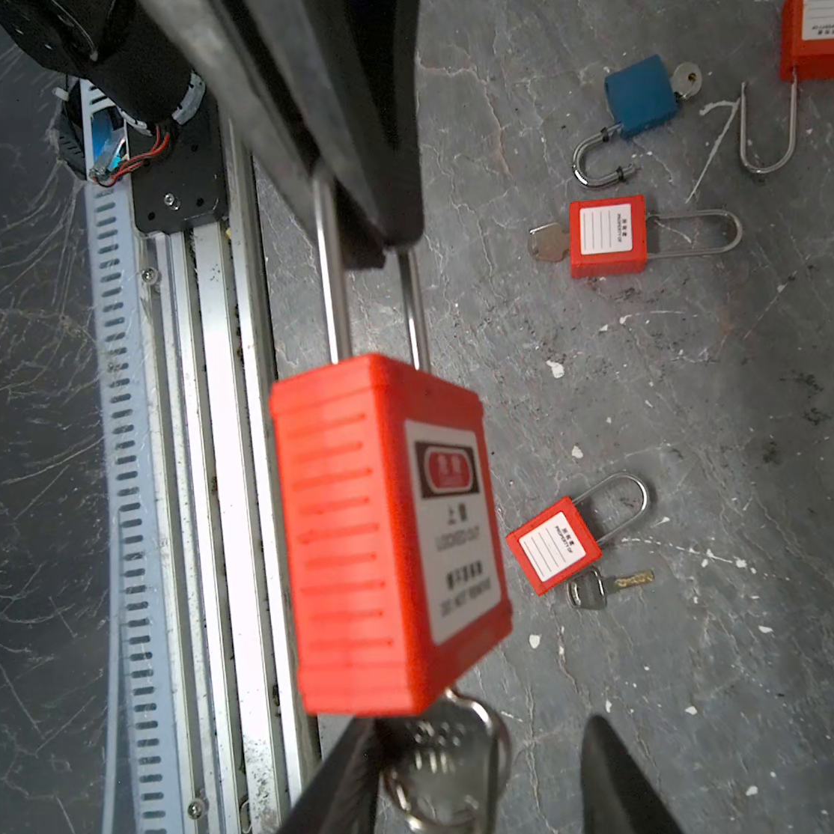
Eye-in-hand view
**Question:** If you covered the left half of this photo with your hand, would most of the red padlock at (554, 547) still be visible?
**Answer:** yes

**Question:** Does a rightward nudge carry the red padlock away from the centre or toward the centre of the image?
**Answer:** away from the centre

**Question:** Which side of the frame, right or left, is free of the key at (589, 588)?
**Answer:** left

